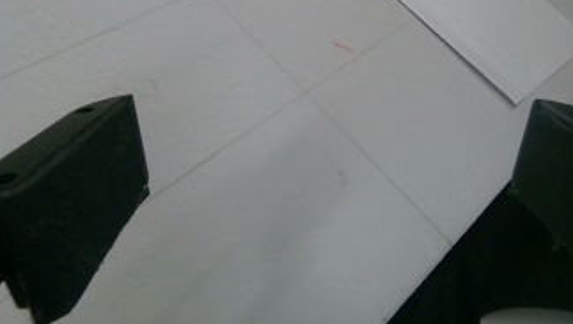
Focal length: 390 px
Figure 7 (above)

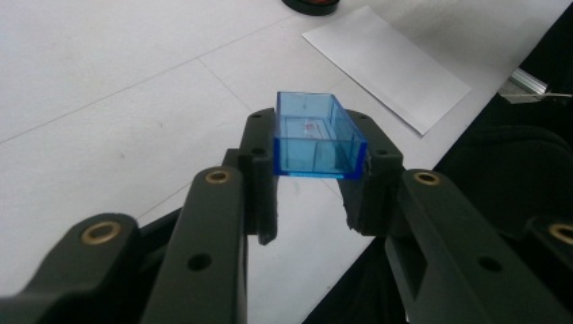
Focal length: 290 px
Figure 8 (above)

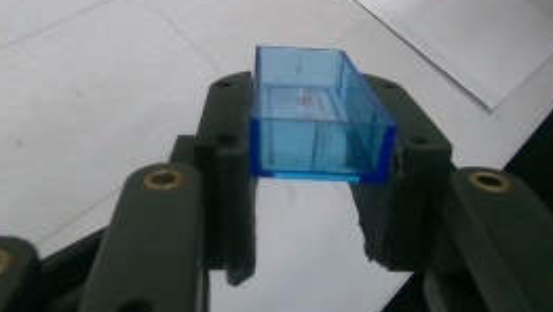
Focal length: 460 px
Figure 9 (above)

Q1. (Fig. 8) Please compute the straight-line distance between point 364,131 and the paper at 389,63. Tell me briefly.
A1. 22.1 centimeters or so.

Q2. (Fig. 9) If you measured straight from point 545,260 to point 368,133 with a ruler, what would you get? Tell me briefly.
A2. Roughly 3.8 centimeters in a straight line.

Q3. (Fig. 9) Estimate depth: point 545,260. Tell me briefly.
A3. 6.2 centimeters, roughly.

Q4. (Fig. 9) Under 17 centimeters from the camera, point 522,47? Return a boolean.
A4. false

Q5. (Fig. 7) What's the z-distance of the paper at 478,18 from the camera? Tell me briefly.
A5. I'd estimate 25.1 centimeters.

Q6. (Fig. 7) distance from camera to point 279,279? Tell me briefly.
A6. About 16.8 centimeters.

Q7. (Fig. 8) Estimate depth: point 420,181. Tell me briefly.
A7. It's about 8.0 centimeters away.

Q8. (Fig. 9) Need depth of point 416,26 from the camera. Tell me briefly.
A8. It's roughly 27.1 centimeters from the lens.

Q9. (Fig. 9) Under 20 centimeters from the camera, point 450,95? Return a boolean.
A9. false

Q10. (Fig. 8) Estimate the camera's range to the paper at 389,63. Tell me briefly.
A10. Depth: 29.2 centimeters.

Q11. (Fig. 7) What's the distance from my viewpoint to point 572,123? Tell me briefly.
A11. I'd say 6.9 centimeters.

